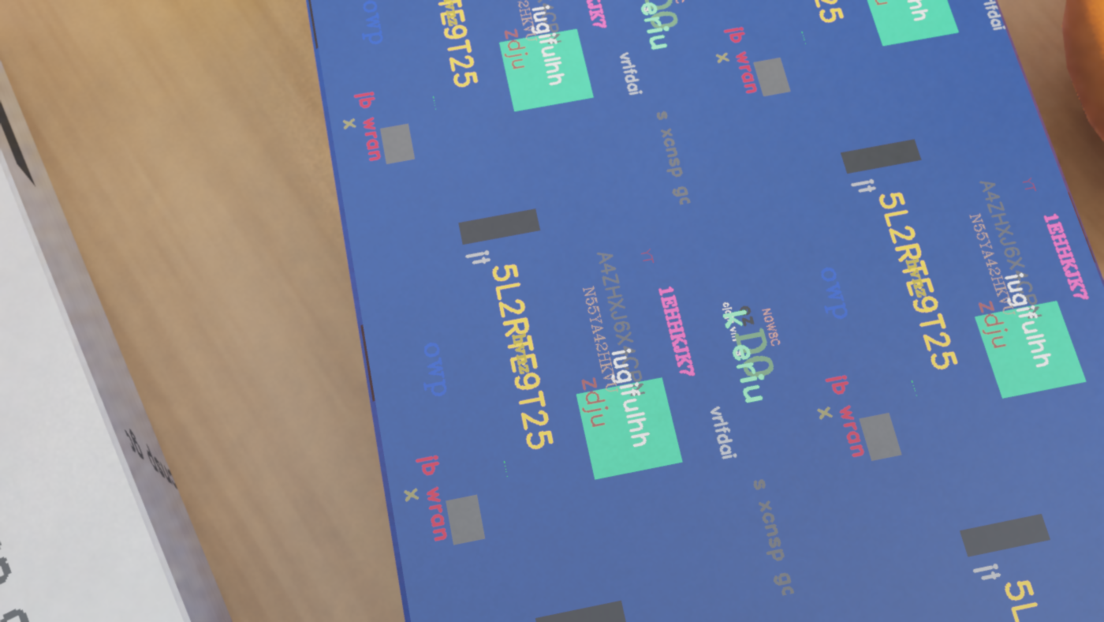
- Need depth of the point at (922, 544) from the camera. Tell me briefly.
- Close to 17.2 cm.
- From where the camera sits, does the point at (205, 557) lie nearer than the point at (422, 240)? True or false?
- false
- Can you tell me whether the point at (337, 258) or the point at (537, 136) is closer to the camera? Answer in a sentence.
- It looks like the point at (537, 136) is nearer.
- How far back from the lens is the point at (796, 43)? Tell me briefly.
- 19.9 cm or so.
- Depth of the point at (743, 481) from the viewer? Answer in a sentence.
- The camera is 17.5 cm from the point at (743, 481).
